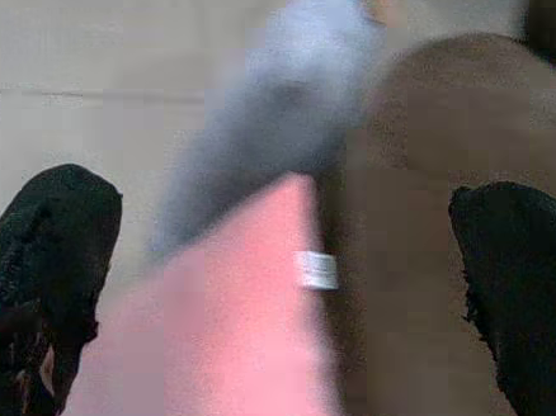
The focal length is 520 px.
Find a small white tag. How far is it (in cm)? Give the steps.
Position in the image: (317, 270)
Edges: (317, 252), (320, 291)
Apparent size = √((320 - 317)² + (291 - 252)²) = 39 px
Real size ≈ 2.9 cm
Distance = focal length · real size / apparent size = 520 · 2.9 / 39 = 38.7 cm
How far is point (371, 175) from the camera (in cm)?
37.4
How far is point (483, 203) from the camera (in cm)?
9.7
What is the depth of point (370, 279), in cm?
32.1
